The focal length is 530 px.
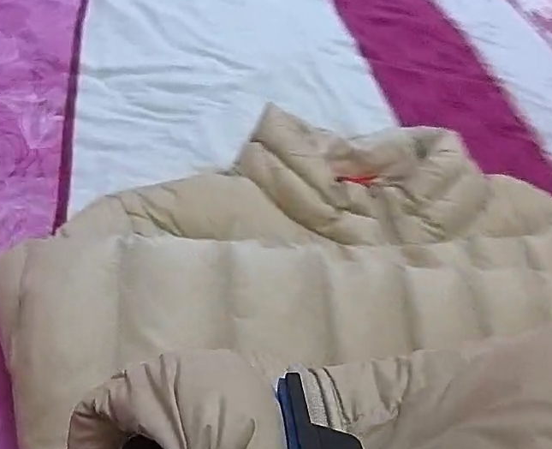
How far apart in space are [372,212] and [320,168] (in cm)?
4.5

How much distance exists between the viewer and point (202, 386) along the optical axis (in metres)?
0.096

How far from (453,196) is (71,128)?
286 millimetres

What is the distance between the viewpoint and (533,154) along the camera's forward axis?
49.5 centimetres

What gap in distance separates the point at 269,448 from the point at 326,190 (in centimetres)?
26.1

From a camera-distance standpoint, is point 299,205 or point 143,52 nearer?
point 299,205

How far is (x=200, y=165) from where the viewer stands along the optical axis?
0.373m

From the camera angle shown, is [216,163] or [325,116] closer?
[216,163]

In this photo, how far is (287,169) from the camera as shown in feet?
1.126

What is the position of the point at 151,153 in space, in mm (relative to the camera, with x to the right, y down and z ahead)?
(-90, -52, 371)

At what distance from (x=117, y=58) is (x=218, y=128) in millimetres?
125

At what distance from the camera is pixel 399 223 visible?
34.5cm

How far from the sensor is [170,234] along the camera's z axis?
299 millimetres

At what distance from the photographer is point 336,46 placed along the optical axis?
52.5 centimetres

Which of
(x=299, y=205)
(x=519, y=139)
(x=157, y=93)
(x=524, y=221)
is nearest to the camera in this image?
(x=299, y=205)

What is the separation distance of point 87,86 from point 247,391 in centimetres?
36.9

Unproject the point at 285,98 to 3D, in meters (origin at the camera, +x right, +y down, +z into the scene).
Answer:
(0.009, -0.110, 0.446)

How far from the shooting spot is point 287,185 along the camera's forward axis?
336mm

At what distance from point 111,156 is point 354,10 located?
0.381 m

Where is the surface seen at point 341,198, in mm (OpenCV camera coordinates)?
(43, -17, 343)

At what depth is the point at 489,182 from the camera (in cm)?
38.5

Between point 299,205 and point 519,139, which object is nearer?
point 299,205

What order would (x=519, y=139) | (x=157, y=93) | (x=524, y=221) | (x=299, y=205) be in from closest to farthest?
(x=299, y=205)
(x=524, y=221)
(x=157, y=93)
(x=519, y=139)
